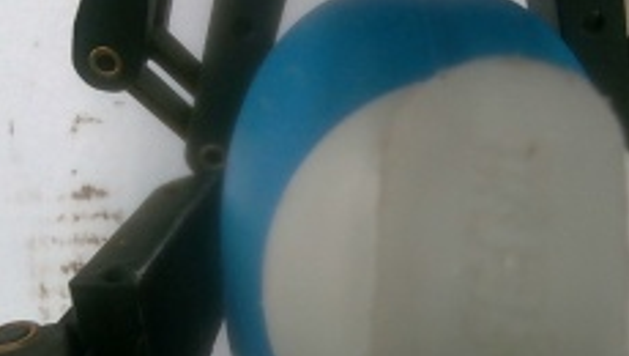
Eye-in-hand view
Is it the cap @ x=469, y=286 or the spot at x=236, y=190 that's farther from the camera?
Farther: the spot at x=236, y=190
What depth does the camera see the spot at x=315, y=324 at? [centimetres]
Estimated at 6.1 centimetres.
Can you estimate how far the spot at x=310, y=291 is from the spot at x=561, y=6? [centimetres]
Somewhere around 6.2 centimetres.
distance from camera to the spot at x=61, y=26? [centimetres]
28.6 centimetres.
Depth reading at the spot at x=310, y=291? [centimetres]
About 6.0 centimetres from the camera.
